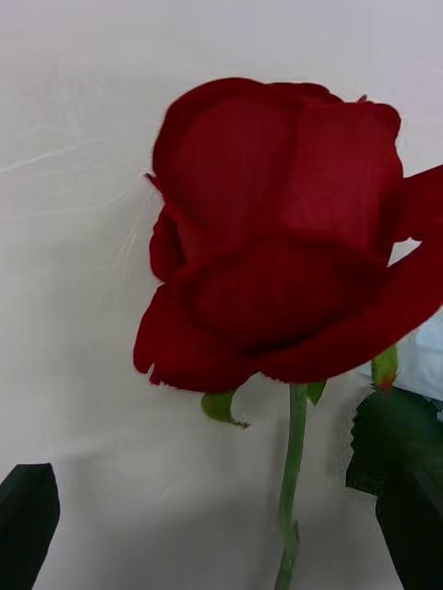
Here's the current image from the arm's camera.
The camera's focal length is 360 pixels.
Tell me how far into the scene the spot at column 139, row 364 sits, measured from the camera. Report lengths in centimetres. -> 13 centimetres
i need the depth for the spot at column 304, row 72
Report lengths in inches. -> 6 inches
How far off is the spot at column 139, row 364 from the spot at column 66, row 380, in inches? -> 1 inch
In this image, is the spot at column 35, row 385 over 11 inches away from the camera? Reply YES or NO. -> NO
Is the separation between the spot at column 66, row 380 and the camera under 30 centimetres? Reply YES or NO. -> YES
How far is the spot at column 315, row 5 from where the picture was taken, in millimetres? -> 140 millimetres
